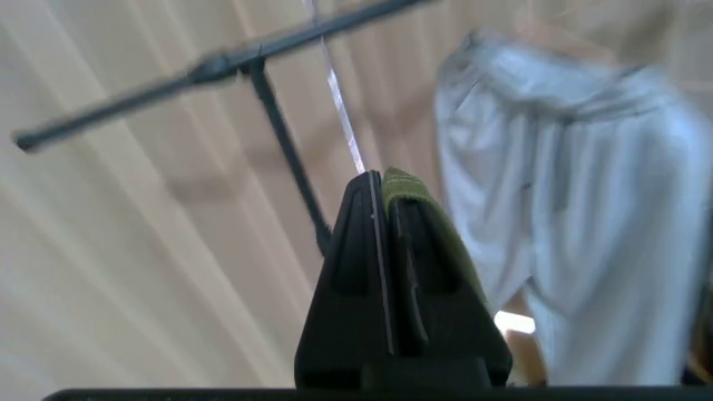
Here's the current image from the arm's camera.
How far is the point at (x=208, y=50) from where the picture was taken in centimetres? No need to be exact. Spell it out. Fifty-nine centimetres.
What's nearer the camera in this picture, the point at (x=211, y=188) or the point at (x=227, y=373)? The point at (x=211, y=188).
Estimate how far from the lens the point at (x=283, y=294) is. Measure in centimetres. No need to be exact. Spell it out. Eighty-nine centimetres.
Camera distance of the point at (x=50, y=199) in centimetres? No need to be exact. Spell it out. Sixty-six centimetres.
By how much does the camera's distance to the point at (x=110, y=290) exceed its distance to the point at (x=74, y=147) in centimetres? No need to be exact. Spell it out. Sixteen centimetres.
